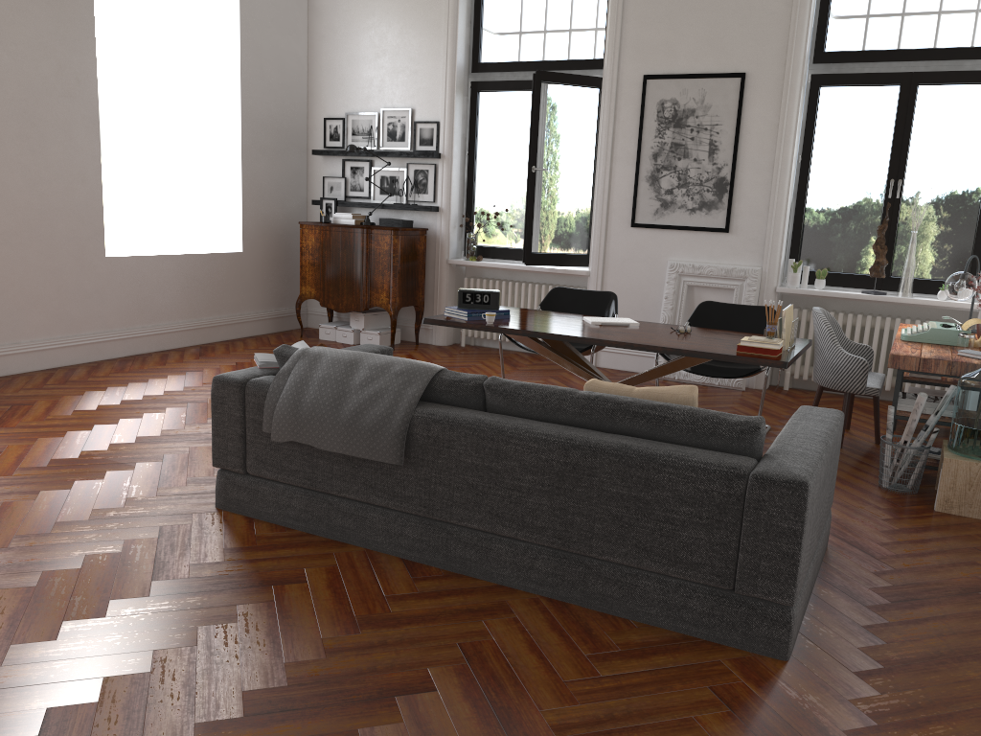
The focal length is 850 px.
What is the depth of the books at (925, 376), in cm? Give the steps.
Edges: (908, 374), (941, 377)
Real span ≈ 24.3 cm
Span in pixels = √((941 - 908)² + (377 - 374)²) = 33 px
Depth = focal length · real span / span in pixels = 850 · 24.3 / 33 = 625.9 cm
